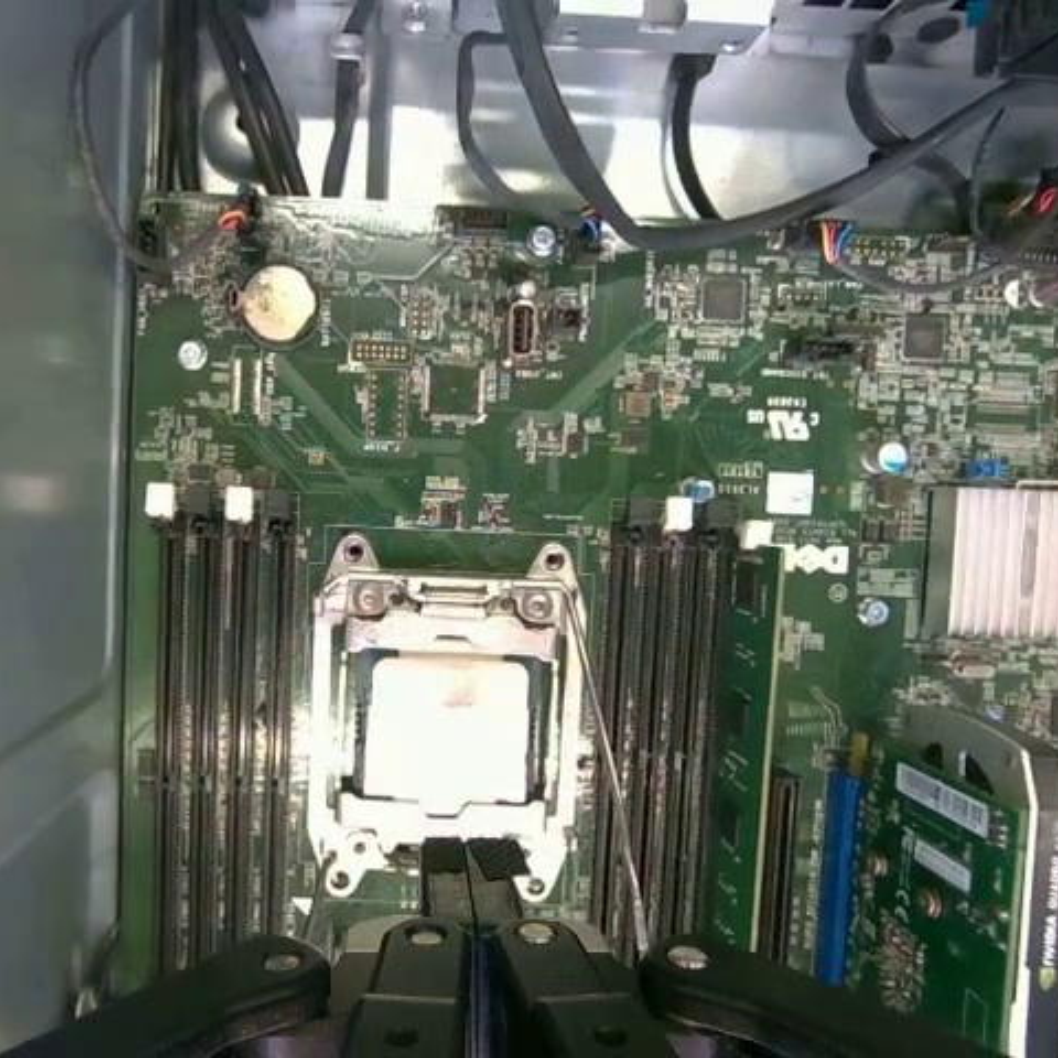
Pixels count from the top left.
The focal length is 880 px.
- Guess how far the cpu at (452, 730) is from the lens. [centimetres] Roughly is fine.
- About 24 cm.
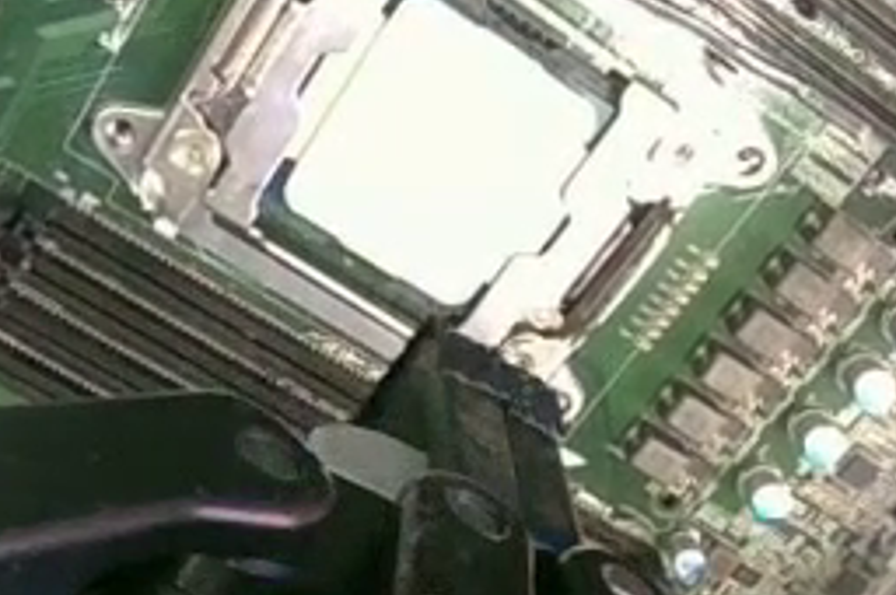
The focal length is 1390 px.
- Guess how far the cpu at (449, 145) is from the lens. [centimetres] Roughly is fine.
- About 23 cm.
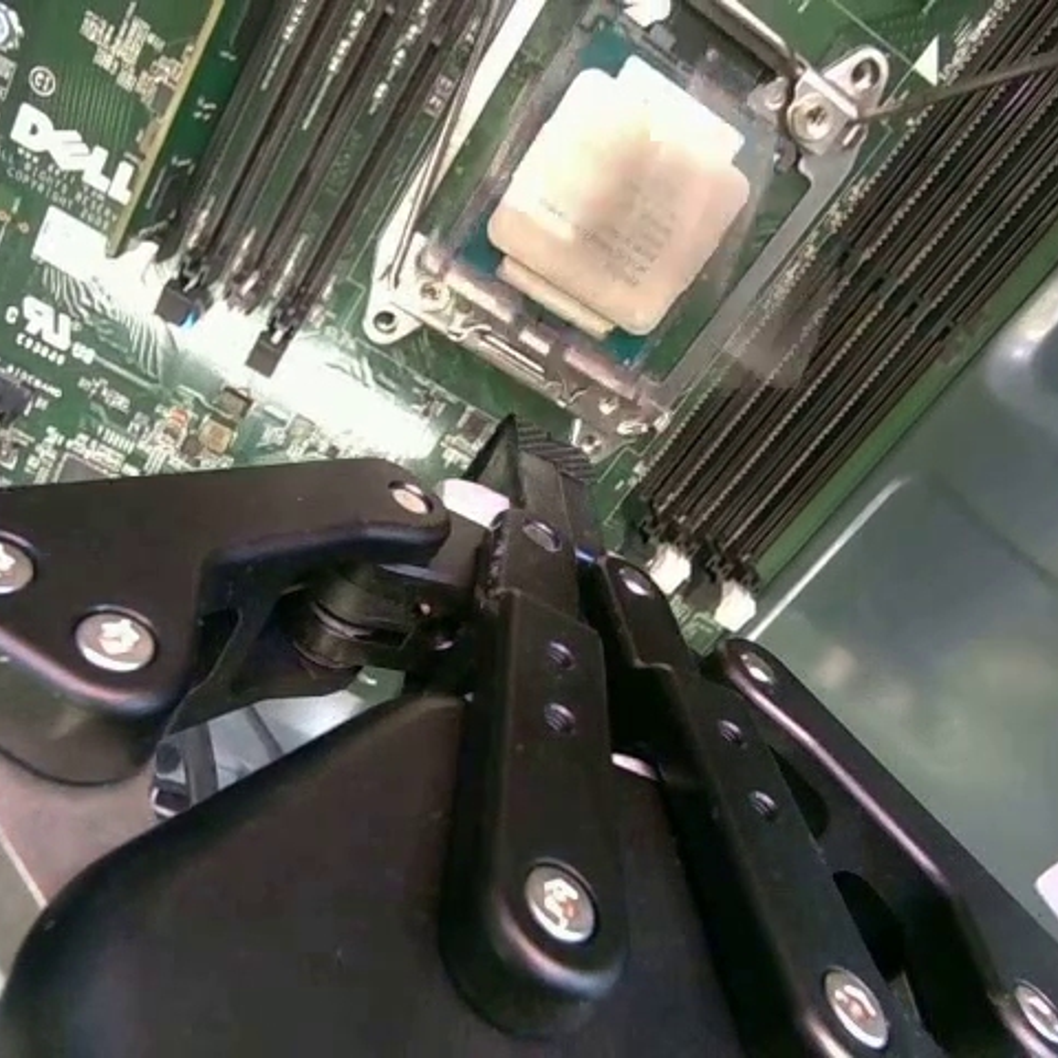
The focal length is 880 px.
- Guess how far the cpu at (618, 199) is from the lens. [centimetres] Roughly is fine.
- About 18 cm.
